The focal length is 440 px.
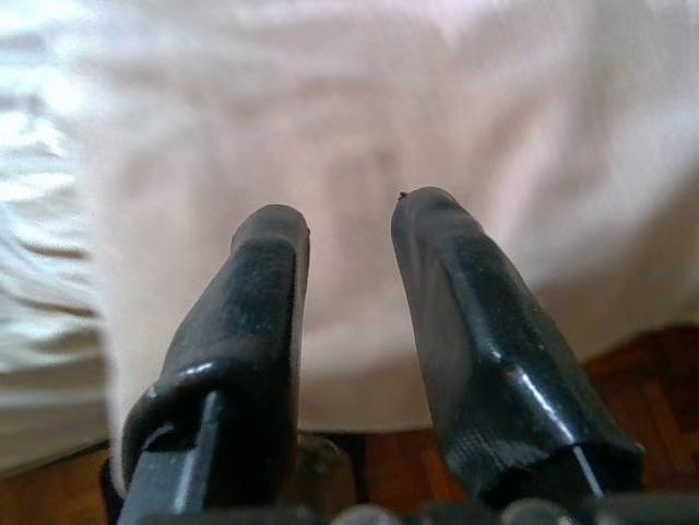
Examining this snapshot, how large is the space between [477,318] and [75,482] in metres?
1.11

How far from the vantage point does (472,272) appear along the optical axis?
64 mm

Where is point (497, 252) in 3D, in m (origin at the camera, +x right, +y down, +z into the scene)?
(0.023, -0.001, 0.069)

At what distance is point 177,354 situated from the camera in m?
0.06

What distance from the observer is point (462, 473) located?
65 mm

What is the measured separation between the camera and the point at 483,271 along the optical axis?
6.4 centimetres

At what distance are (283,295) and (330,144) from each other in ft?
0.30

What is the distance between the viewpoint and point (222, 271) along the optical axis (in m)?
0.07

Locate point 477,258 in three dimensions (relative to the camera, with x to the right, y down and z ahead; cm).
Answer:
(1.9, 0.0, 6.6)

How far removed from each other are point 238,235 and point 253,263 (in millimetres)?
13

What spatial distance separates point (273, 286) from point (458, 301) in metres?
0.03

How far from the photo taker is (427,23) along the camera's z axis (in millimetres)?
135

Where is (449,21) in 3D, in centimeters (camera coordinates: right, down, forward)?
(3.0, -7.1, 13.3)

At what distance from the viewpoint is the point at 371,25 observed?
137 millimetres

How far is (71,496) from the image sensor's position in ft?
2.94

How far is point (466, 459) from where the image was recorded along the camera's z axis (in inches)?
2.52
